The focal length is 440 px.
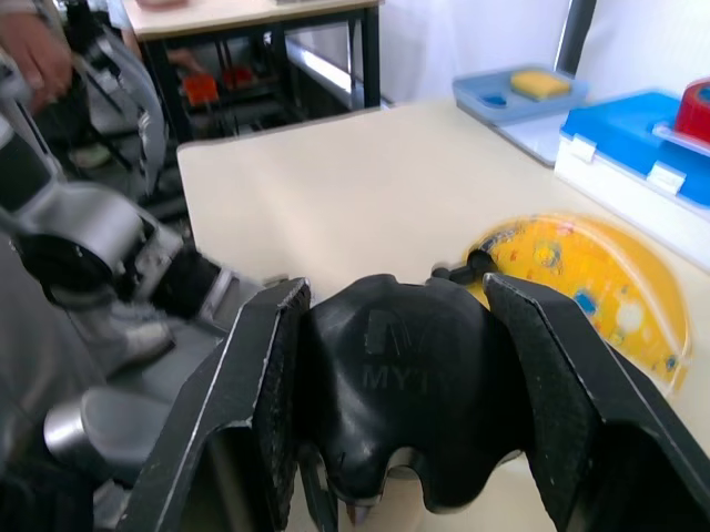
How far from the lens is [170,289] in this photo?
13.45 inches

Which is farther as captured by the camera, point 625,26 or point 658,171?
point 625,26

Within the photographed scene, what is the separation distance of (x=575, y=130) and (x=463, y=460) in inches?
25.04

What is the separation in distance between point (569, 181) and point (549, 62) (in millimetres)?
593

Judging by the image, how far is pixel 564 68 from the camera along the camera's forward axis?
3.280 ft

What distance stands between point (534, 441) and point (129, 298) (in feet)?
1.104

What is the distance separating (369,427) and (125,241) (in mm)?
318

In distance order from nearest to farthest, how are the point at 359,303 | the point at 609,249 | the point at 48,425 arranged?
the point at 359,303 < the point at 609,249 < the point at 48,425

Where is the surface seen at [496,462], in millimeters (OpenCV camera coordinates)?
(23, 34, 72)

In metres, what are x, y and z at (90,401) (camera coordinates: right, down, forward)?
(-0.284, 0.149, 0.455)

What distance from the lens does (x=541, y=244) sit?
292 mm

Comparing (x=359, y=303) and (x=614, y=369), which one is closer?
(x=614, y=369)

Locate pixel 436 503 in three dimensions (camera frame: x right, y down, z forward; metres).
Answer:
(0.013, 0.039, 0.070)

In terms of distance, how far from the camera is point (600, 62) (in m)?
0.932

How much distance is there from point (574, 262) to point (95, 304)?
0.360 metres

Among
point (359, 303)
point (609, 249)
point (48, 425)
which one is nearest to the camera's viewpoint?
point (359, 303)

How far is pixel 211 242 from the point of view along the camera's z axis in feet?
1.871

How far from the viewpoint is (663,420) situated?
0.058 meters

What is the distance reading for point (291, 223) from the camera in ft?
1.952

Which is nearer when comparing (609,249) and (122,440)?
(609,249)

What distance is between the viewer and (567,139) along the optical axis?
0.611 metres

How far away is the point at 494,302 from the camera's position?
0.093 meters

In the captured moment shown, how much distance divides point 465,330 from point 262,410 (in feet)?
0.131
